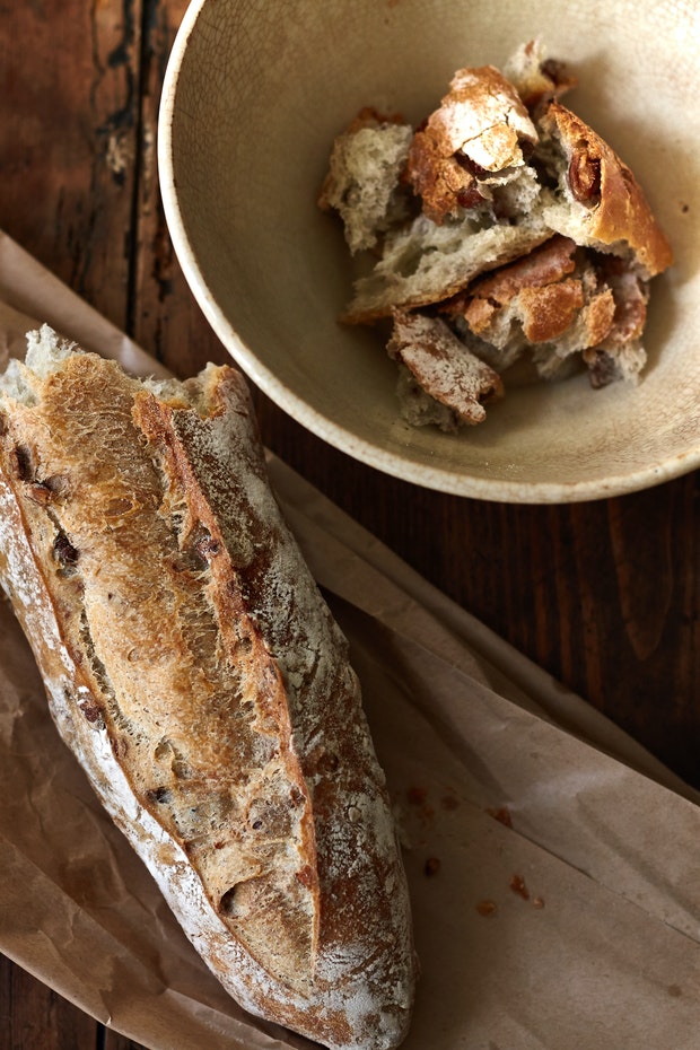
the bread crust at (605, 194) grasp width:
2.6 cm
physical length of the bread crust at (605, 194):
5.5 cm
